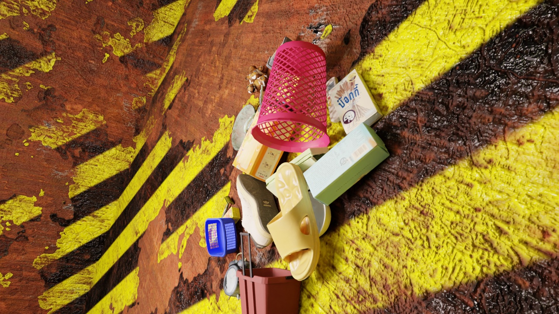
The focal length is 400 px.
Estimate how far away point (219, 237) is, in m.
1.186
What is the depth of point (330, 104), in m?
0.958
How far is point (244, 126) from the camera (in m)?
1.292
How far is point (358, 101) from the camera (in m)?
0.867
